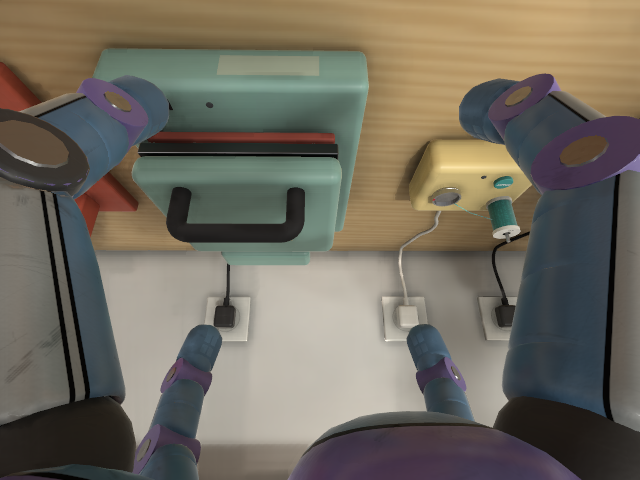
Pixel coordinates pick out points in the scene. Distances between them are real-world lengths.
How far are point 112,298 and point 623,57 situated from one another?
80.4 centimetres

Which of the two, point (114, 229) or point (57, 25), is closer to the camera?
point (57, 25)

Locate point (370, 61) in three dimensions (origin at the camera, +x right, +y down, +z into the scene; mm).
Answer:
(44, -155, 283)

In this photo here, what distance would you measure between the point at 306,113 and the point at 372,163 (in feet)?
0.516

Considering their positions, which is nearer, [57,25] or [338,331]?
[57,25]

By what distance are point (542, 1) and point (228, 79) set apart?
24.0cm

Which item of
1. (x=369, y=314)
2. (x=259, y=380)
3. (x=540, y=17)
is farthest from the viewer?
(x=369, y=314)

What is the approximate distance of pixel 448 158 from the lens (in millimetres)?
356

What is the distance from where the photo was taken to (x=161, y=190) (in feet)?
0.936

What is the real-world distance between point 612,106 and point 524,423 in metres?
0.419

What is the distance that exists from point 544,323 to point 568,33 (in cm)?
31.7

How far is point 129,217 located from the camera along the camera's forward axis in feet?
1.786

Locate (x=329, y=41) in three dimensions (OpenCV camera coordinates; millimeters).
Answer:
(8, -162, 267)

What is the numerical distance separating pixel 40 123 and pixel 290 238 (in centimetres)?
20.0

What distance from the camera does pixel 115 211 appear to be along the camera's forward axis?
48.9 cm

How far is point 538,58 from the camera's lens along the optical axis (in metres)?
0.281

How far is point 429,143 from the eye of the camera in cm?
37.2

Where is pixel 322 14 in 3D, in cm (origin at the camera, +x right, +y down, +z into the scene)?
(0.2, -17.0, 24.7)

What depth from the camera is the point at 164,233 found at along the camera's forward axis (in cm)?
60.2

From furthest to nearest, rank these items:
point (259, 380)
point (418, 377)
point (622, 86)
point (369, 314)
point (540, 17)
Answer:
point (369, 314) → point (259, 380) → point (622, 86) → point (540, 17) → point (418, 377)

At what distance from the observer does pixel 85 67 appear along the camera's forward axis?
11.31 inches

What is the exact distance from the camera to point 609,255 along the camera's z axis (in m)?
0.056

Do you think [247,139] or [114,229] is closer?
[247,139]
